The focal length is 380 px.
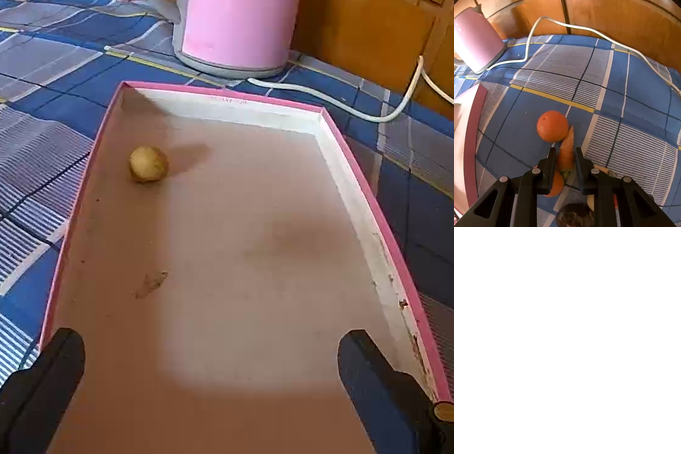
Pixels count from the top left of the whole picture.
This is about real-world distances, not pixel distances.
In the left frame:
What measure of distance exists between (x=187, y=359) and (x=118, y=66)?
34.4 cm

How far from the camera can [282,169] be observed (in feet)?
0.95

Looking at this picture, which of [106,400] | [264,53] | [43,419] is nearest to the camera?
[43,419]

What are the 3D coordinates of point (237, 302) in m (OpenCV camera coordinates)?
(0.006, 0.040, 0.199)

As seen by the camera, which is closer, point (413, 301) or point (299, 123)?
point (413, 301)

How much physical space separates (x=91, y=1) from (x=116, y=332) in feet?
2.12

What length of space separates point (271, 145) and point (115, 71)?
0.20 metres

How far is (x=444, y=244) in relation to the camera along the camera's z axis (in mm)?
282

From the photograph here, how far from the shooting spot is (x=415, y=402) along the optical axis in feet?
0.24

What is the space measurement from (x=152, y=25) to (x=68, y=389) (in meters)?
0.54

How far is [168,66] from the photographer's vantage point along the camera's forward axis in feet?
1.30

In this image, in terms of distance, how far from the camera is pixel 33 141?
0.869 feet

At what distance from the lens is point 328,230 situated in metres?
0.25

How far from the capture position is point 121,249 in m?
0.21

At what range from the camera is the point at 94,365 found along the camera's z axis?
158 millimetres

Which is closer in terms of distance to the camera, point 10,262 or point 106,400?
point 106,400

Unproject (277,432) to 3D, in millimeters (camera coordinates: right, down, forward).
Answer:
(24, 93, 152)
